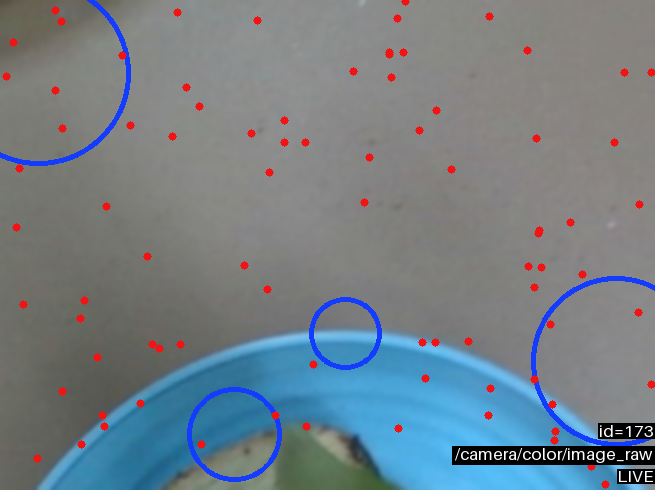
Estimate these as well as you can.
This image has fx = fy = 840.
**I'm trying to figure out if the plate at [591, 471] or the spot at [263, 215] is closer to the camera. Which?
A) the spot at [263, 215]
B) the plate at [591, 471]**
B

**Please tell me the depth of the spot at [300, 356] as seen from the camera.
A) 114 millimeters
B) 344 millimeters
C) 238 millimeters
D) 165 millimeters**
C

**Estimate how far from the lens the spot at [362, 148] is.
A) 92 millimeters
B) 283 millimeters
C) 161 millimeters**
B

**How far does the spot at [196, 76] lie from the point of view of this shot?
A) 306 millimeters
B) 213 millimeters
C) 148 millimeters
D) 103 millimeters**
A

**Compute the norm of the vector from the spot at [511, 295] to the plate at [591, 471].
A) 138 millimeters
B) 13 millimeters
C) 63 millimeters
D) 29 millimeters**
C

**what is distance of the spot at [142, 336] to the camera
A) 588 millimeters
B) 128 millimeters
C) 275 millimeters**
C

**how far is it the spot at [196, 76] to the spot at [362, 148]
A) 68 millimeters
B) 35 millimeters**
A

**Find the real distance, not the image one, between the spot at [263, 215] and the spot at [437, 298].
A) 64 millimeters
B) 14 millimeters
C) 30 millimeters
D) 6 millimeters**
A

